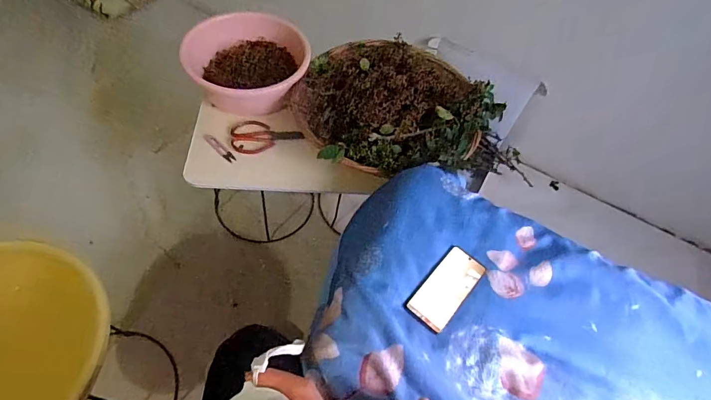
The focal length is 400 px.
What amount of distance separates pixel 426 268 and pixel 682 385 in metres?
0.449

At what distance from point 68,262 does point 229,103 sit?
19.84 inches

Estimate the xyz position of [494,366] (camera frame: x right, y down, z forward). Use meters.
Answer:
(0.226, 0.272, 0.647)

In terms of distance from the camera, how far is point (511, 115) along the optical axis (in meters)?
1.474

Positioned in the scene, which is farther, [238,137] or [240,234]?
[240,234]

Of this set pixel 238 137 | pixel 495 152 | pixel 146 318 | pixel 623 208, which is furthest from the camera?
pixel 623 208

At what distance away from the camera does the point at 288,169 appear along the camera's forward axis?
1.002 m

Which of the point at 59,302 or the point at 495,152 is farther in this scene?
the point at 495,152

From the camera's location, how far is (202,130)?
99.8cm

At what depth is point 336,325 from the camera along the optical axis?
67.6cm

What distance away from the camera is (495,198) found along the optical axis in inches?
61.36

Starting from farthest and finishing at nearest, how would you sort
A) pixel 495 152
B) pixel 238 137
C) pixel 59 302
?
1. pixel 495 152
2. pixel 238 137
3. pixel 59 302

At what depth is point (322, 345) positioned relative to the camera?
2.167ft

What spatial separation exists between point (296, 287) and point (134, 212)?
605 mm

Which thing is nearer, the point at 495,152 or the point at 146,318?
the point at 146,318

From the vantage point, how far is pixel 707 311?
2.390 ft

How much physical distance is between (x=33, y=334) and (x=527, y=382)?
0.920 meters

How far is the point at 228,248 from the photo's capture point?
1328 mm

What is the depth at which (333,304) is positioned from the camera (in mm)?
710

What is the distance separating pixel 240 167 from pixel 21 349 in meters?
0.557

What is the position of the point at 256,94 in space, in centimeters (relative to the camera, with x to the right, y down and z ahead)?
(-25.4, -27.2, 101.9)

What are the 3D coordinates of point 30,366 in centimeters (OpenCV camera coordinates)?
(-62.9, 32.2, 76.8)

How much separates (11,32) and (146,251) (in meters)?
1.156
